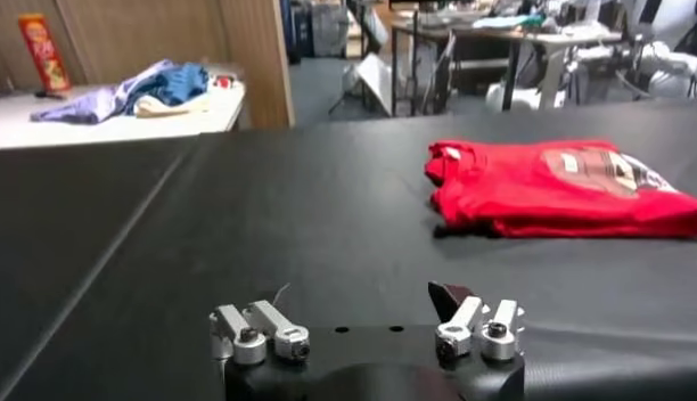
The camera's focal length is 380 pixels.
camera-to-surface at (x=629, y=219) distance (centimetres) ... 38.0
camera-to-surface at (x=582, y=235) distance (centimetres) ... 38.2
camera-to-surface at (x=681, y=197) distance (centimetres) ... 38.3
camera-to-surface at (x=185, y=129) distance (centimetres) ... 75.9
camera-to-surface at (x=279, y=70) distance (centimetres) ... 107.9
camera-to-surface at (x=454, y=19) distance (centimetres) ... 264.5
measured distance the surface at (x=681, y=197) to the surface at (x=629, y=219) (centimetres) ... 6.1
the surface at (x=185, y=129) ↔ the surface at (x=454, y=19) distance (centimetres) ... 245.4
